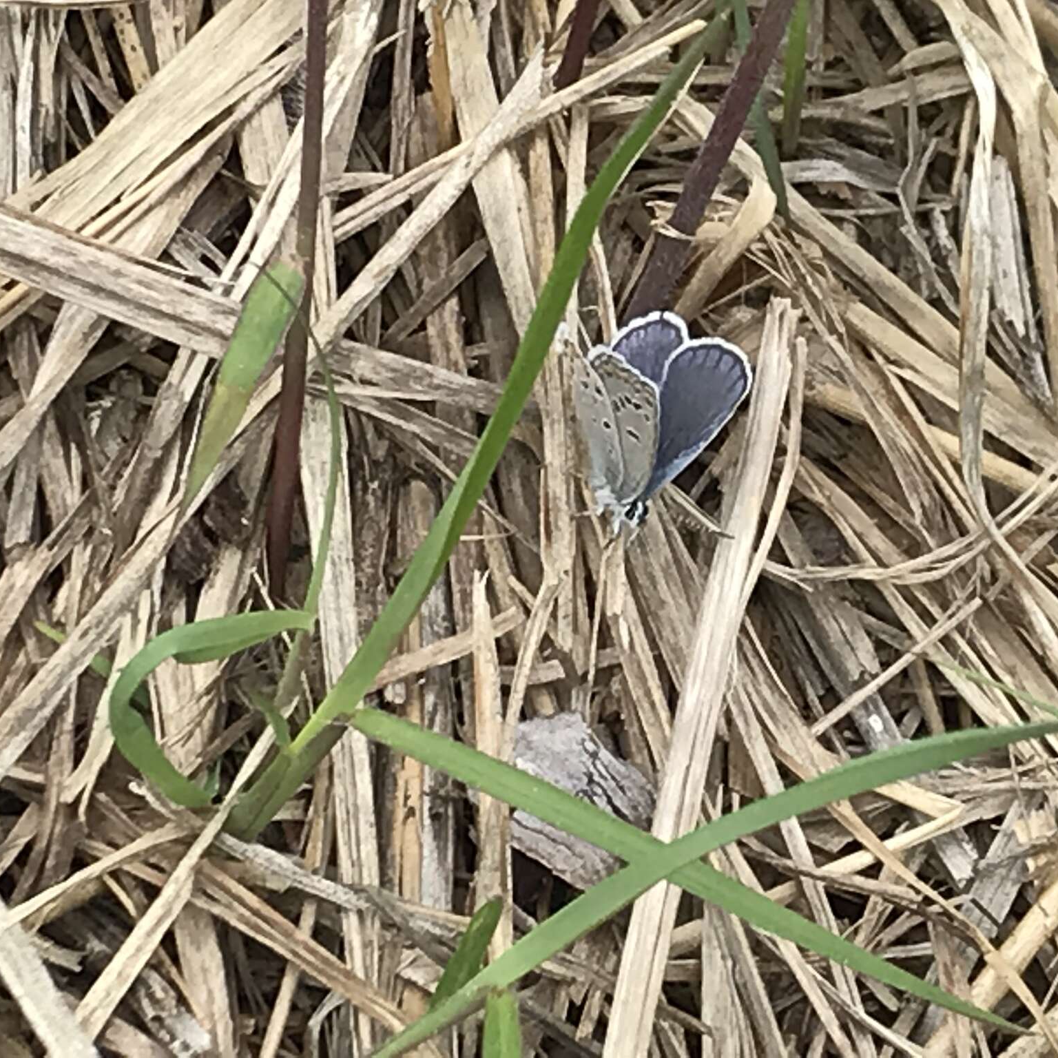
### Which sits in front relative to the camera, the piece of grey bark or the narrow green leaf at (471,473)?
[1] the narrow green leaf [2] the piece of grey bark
1

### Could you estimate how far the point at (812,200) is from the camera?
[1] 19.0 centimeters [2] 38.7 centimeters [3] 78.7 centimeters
1

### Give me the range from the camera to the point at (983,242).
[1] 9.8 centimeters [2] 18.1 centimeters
2

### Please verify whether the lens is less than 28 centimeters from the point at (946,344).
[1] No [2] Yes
2

